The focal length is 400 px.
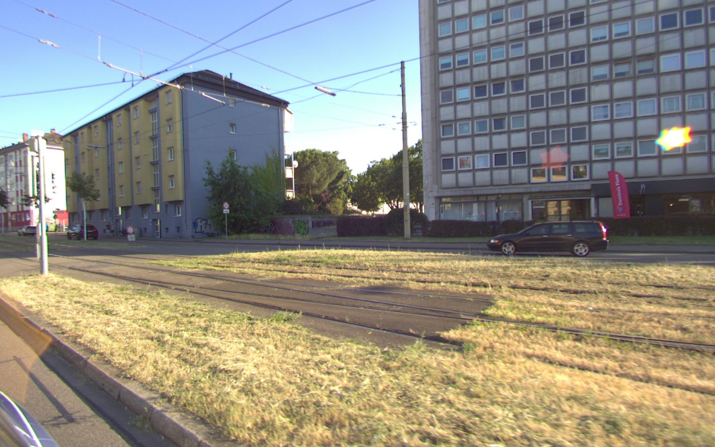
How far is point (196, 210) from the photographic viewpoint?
128 ft

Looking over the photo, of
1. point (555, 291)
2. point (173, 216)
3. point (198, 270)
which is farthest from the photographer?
point (173, 216)

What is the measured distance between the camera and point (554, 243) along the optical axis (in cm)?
1698

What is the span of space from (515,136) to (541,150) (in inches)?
93.9

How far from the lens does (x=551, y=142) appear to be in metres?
32.7

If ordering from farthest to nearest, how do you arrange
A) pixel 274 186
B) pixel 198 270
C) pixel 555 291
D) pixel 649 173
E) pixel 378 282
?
pixel 274 186 > pixel 649 173 > pixel 198 270 > pixel 378 282 > pixel 555 291

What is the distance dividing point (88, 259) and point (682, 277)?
20428mm

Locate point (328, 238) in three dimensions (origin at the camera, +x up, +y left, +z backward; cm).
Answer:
(-109, 222, -3053)

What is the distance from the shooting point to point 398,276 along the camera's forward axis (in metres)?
10.3

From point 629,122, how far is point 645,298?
29.5m

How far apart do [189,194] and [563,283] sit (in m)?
36.9

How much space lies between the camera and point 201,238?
37415 millimetres

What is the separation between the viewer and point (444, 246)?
23.0 m

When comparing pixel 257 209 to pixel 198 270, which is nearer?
pixel 198 270

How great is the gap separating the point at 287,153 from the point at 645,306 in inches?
1796

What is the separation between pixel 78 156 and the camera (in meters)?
58.4

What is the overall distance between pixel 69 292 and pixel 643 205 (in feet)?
119

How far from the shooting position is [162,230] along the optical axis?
42.3 metres

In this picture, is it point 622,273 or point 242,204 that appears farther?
point 242,204

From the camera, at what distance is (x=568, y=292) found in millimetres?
7608

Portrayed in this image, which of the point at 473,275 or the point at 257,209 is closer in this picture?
the point at 473,275

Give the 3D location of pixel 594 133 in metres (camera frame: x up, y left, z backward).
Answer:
(6.71, -18.20, -31.54)

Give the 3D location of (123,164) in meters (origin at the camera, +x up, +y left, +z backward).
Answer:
(6.85, 27.84, -46.62)
